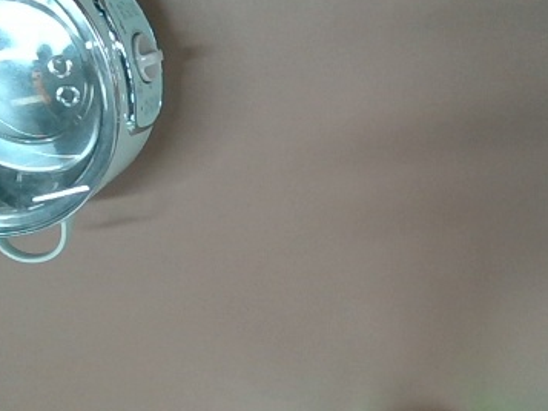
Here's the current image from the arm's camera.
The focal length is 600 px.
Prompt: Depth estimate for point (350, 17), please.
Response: 56.4 cm

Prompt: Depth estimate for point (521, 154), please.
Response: 59.8 cm

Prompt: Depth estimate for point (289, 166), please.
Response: 62.3 cm

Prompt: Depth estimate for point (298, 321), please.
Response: 69.2 cm

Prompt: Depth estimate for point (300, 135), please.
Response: 61.0 cm

